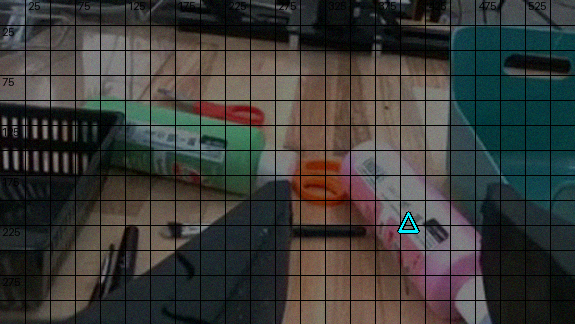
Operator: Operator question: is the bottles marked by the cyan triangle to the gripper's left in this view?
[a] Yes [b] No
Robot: b
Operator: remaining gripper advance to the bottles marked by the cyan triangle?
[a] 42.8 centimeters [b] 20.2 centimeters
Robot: b
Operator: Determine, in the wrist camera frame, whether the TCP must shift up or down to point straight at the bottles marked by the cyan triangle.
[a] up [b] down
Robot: b
